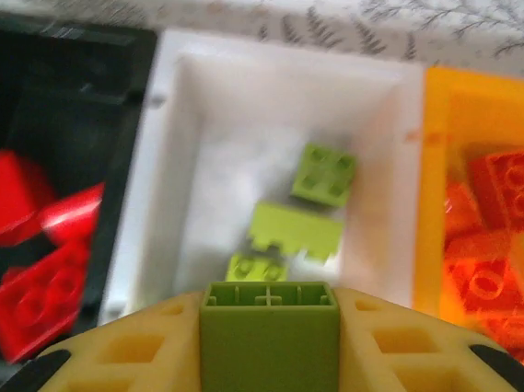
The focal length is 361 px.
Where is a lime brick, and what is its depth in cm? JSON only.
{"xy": [269, 319], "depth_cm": 7.4}
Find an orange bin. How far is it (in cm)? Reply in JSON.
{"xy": [435, 181], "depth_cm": 14.9}
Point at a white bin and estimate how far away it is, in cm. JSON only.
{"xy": [188, 126], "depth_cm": 19.4}
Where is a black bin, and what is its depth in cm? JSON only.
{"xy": [49, 71], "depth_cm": 20.1}
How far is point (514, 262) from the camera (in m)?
0.170
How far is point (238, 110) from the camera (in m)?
0.217
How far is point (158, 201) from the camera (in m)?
0.154
